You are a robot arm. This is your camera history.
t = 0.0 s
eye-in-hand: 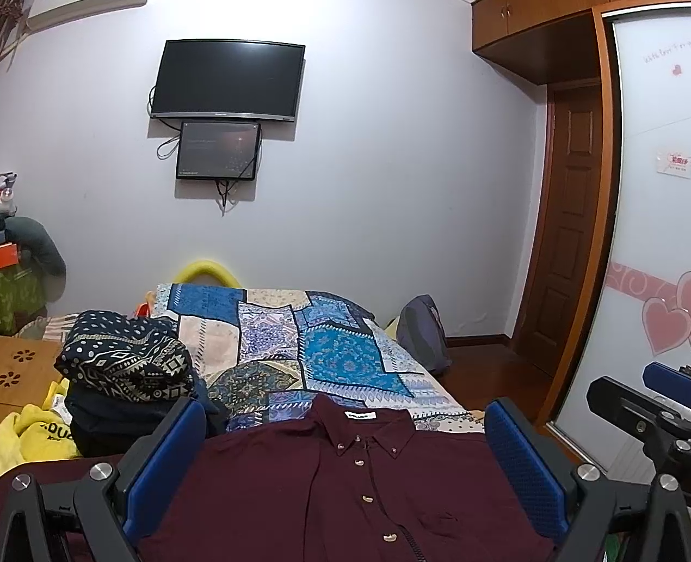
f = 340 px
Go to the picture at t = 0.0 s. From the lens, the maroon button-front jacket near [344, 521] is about 26 cm away.
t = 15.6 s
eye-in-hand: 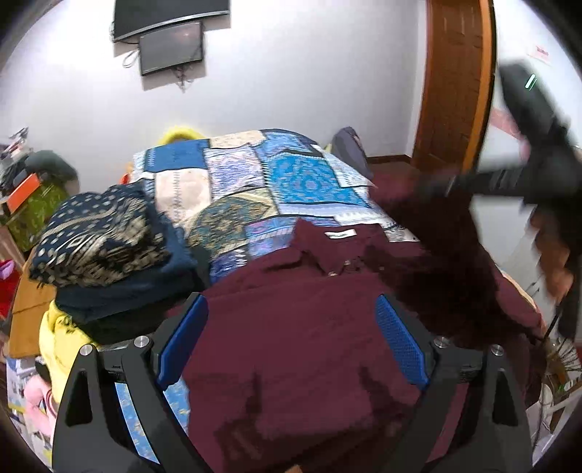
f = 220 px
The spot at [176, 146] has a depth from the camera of 63 cm.
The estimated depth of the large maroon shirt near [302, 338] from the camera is 22 cm.
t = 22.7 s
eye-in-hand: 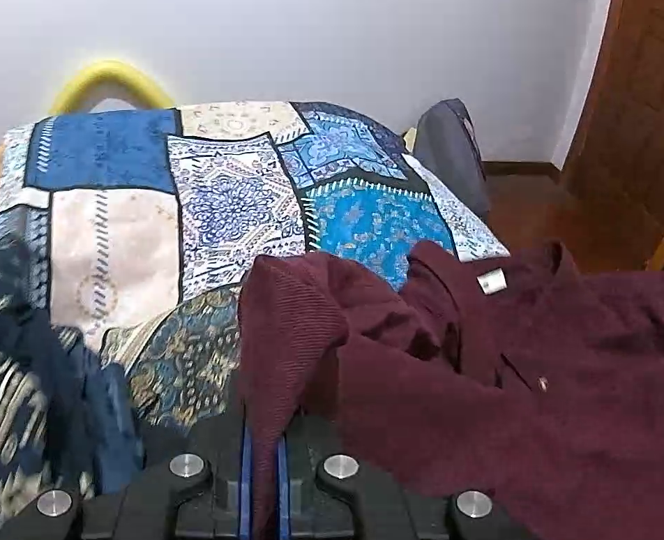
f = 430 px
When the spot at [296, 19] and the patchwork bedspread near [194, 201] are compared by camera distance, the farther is the spot at [296, 19].
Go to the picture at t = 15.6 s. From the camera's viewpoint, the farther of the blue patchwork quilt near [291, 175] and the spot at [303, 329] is the blue patchwork quilt near [291, 175].
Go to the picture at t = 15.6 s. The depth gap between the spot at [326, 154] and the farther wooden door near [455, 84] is 40 cm.
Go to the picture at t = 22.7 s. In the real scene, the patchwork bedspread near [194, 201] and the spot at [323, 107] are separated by 32 cm, point to point.
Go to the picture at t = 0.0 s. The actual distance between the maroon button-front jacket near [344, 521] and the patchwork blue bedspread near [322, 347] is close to 56 cm.
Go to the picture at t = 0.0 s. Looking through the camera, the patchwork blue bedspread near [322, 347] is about 81 cm away.
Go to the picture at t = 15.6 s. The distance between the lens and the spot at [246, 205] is 46 cm.
